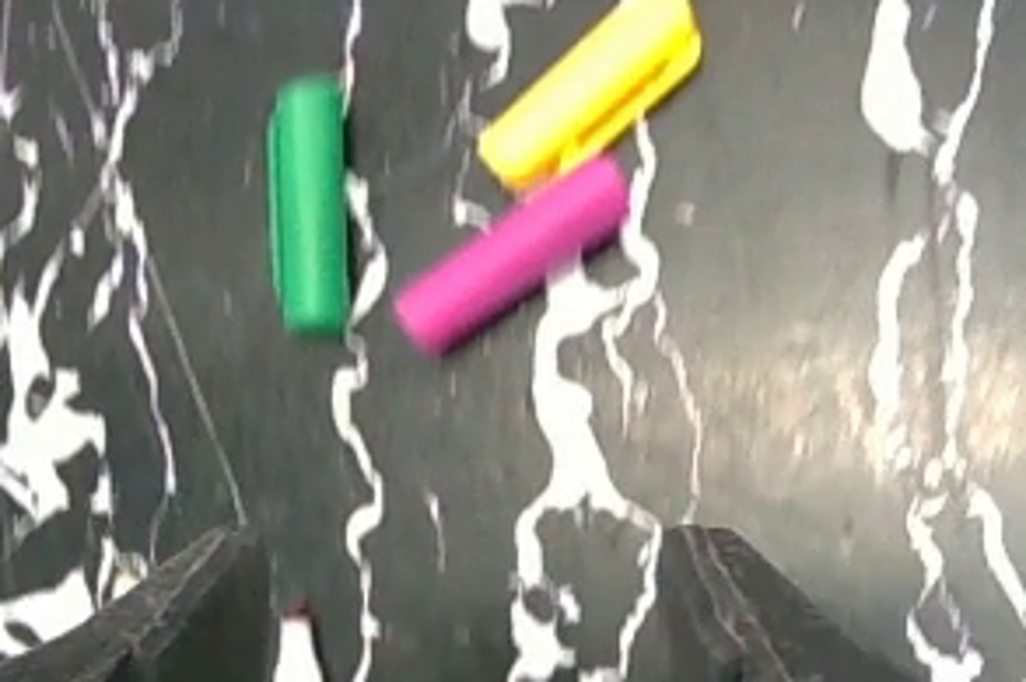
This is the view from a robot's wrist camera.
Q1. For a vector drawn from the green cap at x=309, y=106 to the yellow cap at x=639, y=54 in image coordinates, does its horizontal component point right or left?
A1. right

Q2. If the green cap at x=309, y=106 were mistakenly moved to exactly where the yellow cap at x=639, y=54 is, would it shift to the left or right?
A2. right

